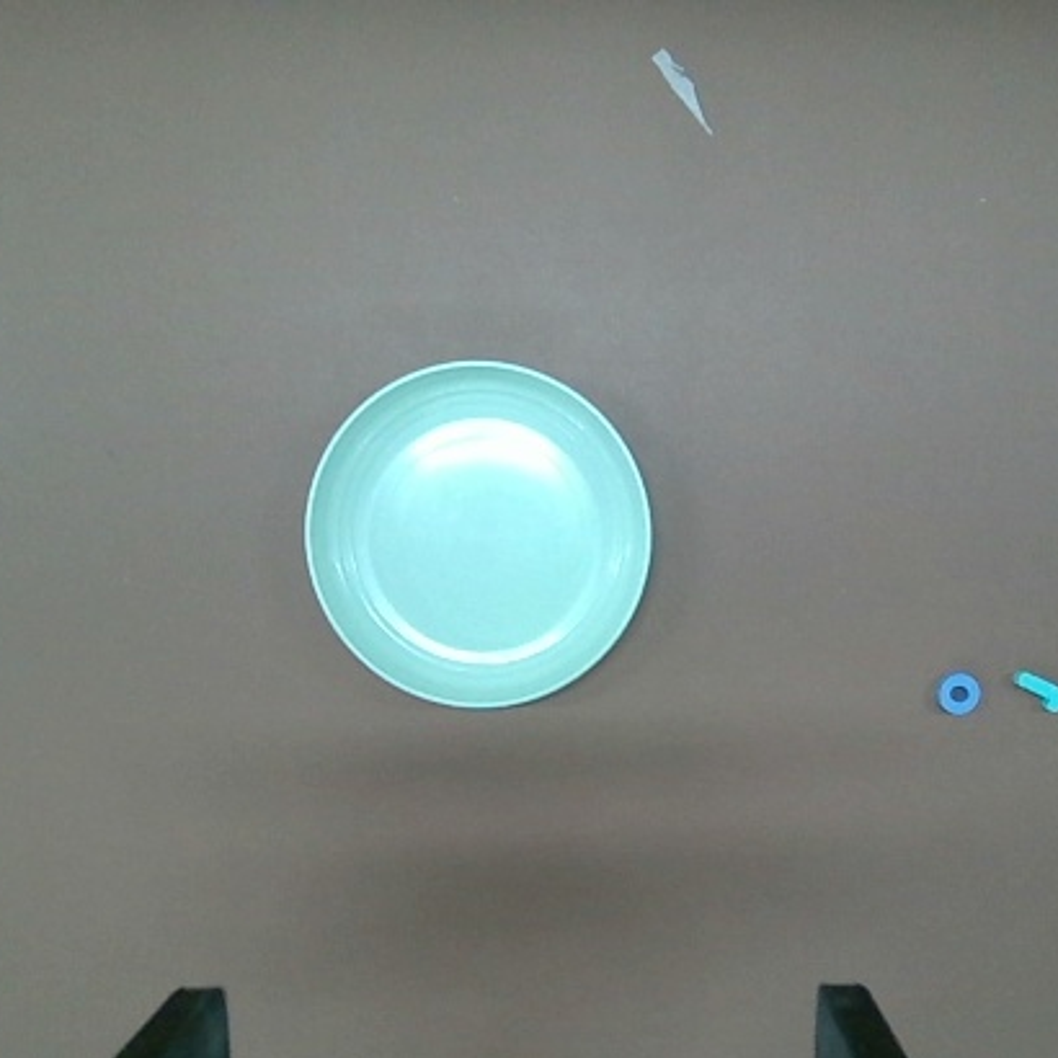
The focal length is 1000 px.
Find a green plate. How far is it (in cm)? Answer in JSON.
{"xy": [481, 504], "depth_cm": 58.8}
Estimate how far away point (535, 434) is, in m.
0.582
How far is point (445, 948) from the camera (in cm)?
62.5
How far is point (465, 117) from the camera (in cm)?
56.5
